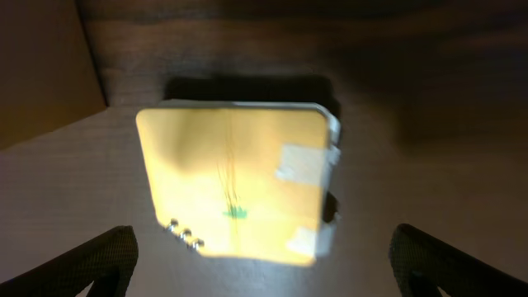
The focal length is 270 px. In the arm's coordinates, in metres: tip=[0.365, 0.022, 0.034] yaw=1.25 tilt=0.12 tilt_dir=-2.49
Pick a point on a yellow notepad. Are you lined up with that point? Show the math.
Yellow notepad: pixel (235, 157)
Spot straight below the gripper: (267, 204)
Error right in the image ≈ -0.015 m
Error up in the image ≈ 0.022 m
Image right, in the arm's axes = (cos(yaw), sin(yaw)) = (cos(1.25), sin(1.25)) = (0.315, 0.949)
Image up, in the arm's axes = (-sin(yaw), cos(yaw)) = (-0.949, 0.315)
Move = error right × image right + error up × image up = -0.015 × (0.315, 0.949) + 0.022 × (-0.949, 0.315) = (-0.026, -0.007) m
Target = tip + move = (0.365, 0.022) + (-0.026, -0.007) = (0.339, 0.015) m
Length of the move = √((-0.026)² + (-0.007)²) = 0.027 m
Lined up (within 0.02 m)? 0.027 ≥ 0.02, so no
